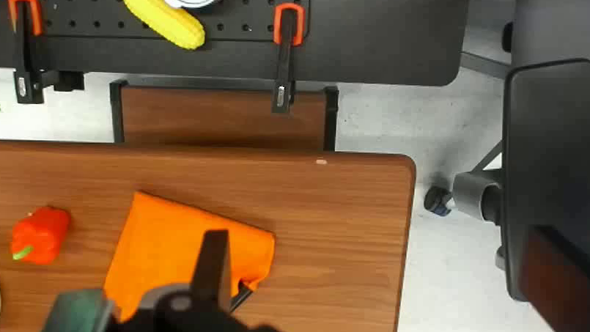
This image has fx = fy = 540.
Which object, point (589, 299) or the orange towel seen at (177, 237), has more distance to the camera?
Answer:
the orange towel seen at (177, 237)
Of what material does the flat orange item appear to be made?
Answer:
Fabric
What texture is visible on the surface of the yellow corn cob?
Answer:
The corn cob has a bumpy texture formed by its kernels.
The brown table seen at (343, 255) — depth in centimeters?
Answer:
57.8 centimeters
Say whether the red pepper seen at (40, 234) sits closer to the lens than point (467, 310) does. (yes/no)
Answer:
yes
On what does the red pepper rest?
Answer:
The red pepper rests on the brown table.
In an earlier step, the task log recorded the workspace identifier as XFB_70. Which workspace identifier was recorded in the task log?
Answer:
XFB_70
